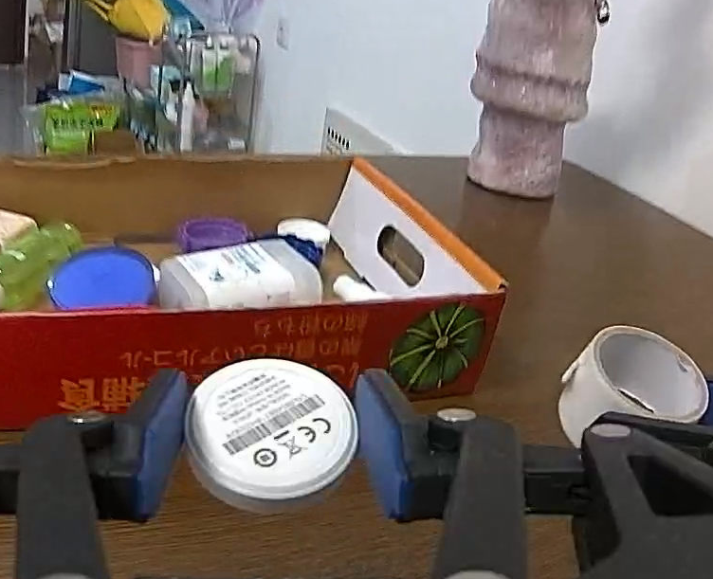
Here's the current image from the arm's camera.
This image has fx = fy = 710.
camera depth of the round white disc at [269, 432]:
14 centimeters
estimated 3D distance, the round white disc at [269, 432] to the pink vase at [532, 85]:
66 centimeters
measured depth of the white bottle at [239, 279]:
41 centimeters
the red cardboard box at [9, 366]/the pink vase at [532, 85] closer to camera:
the red cardboard box
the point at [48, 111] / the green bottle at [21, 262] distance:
257 centimeters
